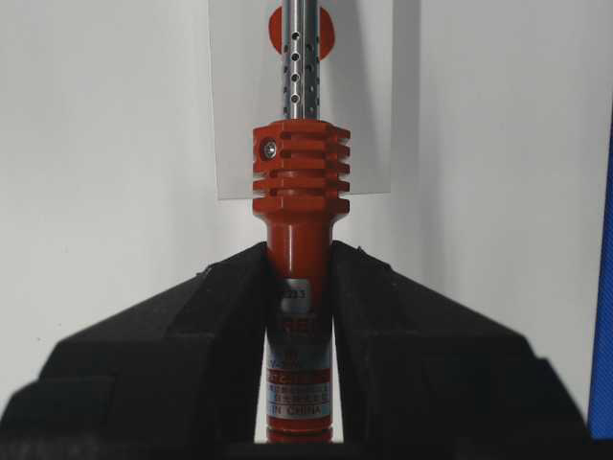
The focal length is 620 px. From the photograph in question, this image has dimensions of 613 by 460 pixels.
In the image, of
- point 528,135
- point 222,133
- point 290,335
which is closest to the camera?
point 290,335

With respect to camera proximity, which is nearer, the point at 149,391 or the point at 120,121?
the point at 149,391

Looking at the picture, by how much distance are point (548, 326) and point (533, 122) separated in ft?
0.263

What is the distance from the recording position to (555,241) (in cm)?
23.9

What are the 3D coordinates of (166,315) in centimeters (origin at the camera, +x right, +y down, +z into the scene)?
(-2.1, 1.2, 9.4)

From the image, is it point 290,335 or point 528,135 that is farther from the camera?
point 528,135

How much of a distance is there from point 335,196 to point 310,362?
40 mm

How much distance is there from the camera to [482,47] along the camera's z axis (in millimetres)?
220

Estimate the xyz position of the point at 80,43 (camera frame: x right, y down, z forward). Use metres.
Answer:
(-0.072, -0.063, 0.202)

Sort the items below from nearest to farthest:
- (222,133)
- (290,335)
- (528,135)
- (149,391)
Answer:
(149,391) → (290,335) → (222,133) → (528,135)

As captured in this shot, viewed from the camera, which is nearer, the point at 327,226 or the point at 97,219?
the point at 327,226

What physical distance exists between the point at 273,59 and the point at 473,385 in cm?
14.8

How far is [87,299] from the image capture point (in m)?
0.219

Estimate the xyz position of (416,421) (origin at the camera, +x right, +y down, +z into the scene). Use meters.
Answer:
(0.012, 0.020, 0.068)

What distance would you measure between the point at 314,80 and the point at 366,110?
0.174ft

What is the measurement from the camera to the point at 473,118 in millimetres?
225

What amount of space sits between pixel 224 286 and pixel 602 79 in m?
0.183

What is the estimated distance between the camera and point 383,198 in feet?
0.743

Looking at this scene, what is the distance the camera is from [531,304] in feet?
0.797

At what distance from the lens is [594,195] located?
0.238 m

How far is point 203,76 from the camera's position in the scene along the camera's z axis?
209 mm

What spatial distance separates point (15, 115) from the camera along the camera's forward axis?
20.4 centimetres

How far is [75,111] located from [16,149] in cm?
2.3
